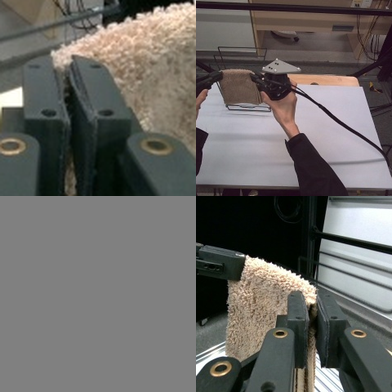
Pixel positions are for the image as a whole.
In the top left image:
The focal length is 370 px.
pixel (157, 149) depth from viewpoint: 76 mm
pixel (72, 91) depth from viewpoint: 96 mm
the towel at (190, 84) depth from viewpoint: 163 mm
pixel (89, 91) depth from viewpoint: 89 mm
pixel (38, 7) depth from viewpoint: 1903 mm
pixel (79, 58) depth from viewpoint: 109 mm
